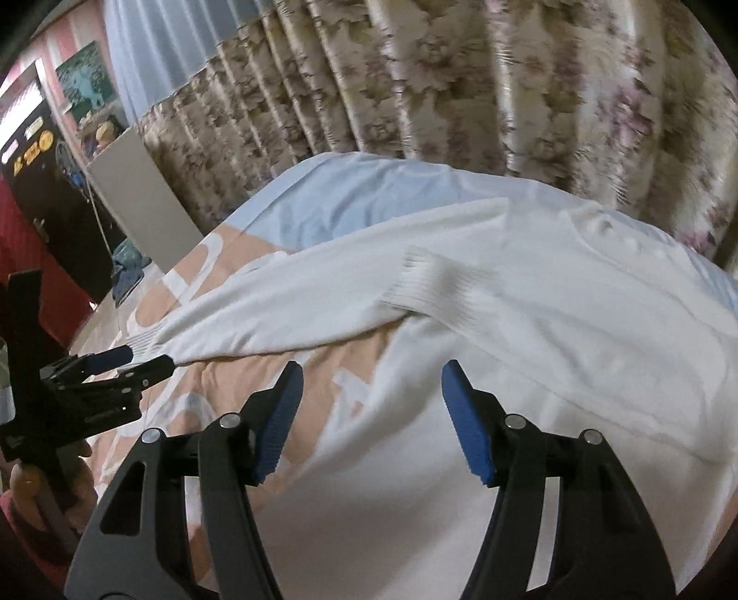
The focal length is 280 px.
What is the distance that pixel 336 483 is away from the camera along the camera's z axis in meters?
0.153

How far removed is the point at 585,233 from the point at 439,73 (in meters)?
0.418

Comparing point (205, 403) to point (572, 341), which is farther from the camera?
point (205, 403)

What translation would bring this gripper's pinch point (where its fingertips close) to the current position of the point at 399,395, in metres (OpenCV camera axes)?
(0.019, 0.030, 0.050)

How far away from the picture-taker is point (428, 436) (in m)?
0.163

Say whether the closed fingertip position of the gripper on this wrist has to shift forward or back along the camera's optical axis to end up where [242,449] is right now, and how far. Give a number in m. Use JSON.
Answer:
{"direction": "back", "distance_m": 0.062}

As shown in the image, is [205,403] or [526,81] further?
[526,81]

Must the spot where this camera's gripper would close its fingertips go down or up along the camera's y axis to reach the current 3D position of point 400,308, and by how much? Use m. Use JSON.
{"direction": "up", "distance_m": 0.026}

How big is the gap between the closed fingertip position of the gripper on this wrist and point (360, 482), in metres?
0.085

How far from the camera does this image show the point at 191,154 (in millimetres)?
1169

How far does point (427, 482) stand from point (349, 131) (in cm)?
74.2

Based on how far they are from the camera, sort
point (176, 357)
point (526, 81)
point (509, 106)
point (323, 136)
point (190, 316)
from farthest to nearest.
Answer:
point (323, 136) → point (509, 106) → point (526, 81) → point (190, 316) → point (176, 357)

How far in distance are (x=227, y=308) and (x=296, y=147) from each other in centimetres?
66.0

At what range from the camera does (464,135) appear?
0.534m

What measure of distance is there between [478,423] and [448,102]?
1.946 ft

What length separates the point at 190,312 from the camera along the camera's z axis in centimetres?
30.0

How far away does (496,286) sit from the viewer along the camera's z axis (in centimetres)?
22.3

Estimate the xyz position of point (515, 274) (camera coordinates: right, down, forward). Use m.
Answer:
(0.127, -0.017, 0.224)

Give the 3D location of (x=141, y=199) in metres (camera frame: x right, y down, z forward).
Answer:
(-1.133, -0.474, 1.019)

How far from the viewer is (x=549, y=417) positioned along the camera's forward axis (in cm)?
14.7

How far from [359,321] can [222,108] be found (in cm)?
122.9

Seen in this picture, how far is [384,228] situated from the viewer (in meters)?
0.302

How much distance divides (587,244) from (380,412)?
0.250 metres

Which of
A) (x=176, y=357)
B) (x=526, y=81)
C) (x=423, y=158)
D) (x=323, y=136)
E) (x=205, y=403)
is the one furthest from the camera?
(x=323, y=136)

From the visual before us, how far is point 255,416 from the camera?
3.10 inches

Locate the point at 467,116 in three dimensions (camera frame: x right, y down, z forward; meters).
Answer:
(0.212, -0.384, 0.501)
